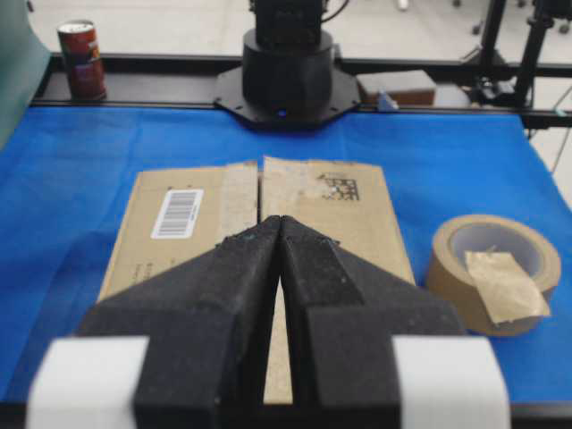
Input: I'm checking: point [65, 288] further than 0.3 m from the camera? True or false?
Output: true
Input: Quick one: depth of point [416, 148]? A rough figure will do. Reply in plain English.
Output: 0.74 m or so.
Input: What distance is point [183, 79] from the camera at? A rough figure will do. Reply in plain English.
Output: Looks like 0.92 m.
